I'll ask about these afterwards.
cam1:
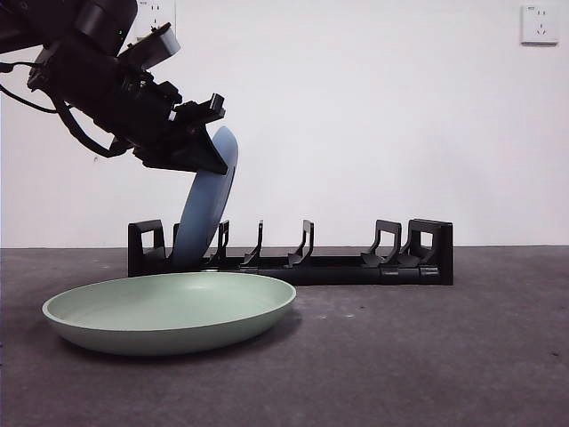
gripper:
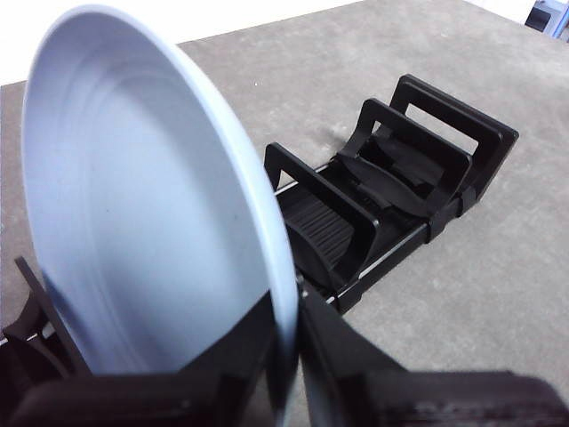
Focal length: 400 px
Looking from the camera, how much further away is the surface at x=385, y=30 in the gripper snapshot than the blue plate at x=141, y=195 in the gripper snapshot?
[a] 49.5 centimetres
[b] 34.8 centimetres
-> [a] 49.5 centimetres
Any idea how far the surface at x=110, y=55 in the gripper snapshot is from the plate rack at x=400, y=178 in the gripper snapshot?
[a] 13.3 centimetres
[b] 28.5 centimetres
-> [b] 28.5 centimetres
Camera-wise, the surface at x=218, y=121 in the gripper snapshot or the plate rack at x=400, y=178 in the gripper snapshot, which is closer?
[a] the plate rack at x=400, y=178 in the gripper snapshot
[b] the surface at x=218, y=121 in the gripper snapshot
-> [b] the surface at x=218, y=121 in the gripper snapshot
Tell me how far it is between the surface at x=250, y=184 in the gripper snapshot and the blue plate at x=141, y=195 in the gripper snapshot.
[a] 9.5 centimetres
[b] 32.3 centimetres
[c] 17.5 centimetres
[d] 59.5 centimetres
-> [a] 9.5 centimetres
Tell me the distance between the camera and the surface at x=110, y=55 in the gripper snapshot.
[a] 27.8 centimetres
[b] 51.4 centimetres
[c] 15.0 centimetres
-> [c] 15.0 centimetres
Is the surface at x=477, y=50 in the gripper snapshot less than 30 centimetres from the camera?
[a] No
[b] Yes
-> [a] No
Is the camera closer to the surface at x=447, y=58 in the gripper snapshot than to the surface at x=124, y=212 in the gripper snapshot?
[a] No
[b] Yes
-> [a] No
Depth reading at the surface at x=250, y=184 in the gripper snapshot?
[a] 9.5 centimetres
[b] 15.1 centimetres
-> [a] 9.5 centimetres
